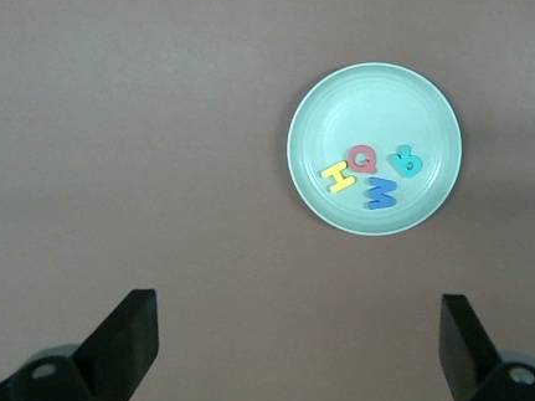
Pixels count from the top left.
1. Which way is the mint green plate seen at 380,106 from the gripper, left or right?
right
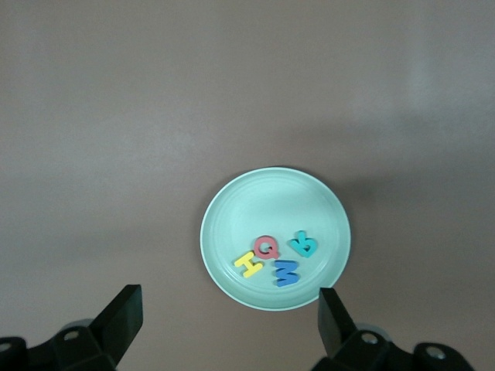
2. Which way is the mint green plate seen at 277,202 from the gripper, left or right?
right
